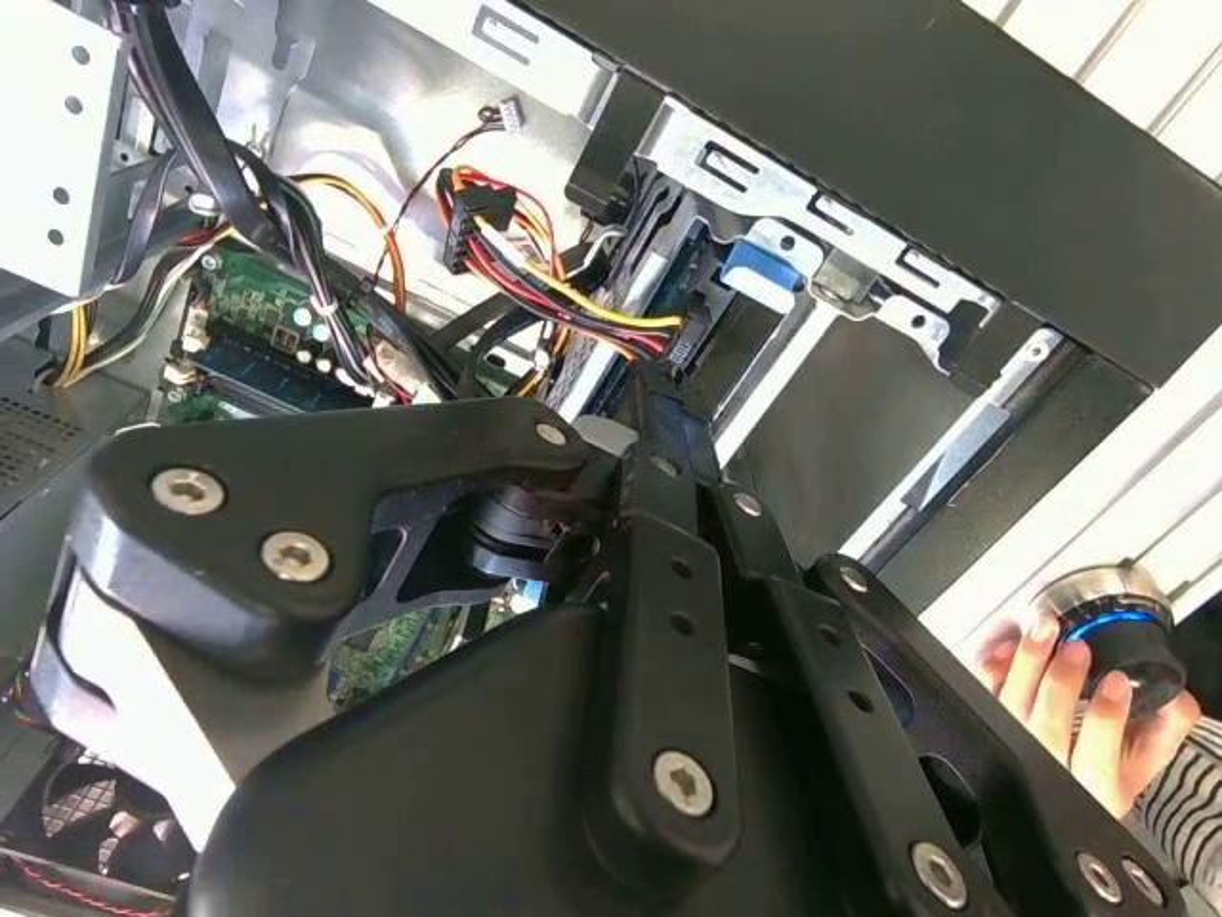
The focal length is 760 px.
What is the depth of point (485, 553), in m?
0.108
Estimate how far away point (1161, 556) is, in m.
0.399
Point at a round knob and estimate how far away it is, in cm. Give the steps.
Location: (1114, 610)
Edge pixels: (1086, 570), (1157, 707)
Span in the image = √((1157 - 1086)² + (707 - 570)²) = 154 px
True span ≈ 7.6 cm
Depth = focal length × true span / span in the image = 760 × 7.6 / 154 = 37.5 cm
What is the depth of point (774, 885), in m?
0.065
